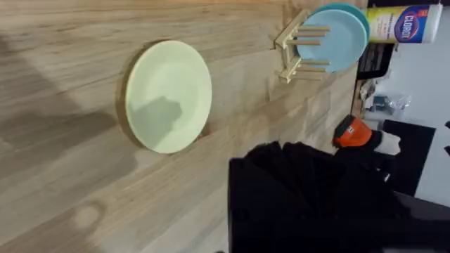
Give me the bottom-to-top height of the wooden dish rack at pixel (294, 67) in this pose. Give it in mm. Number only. 55
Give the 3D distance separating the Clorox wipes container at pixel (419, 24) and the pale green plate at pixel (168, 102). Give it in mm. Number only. 852
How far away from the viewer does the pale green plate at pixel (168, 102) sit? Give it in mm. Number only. 265
